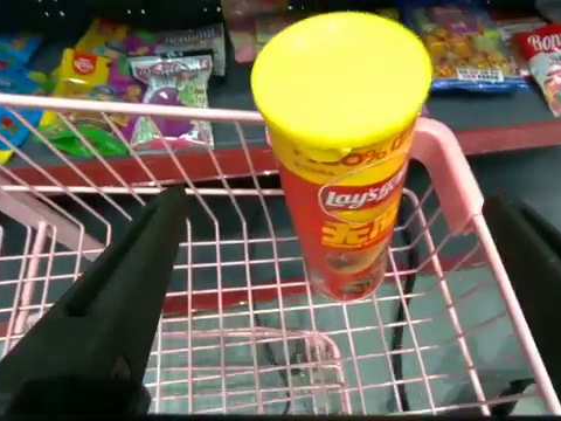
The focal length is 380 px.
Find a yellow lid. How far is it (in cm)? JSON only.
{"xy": [341, 69], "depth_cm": 15.2}
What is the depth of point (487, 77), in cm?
58.2
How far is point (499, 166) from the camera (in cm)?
107.5
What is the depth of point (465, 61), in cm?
59.7
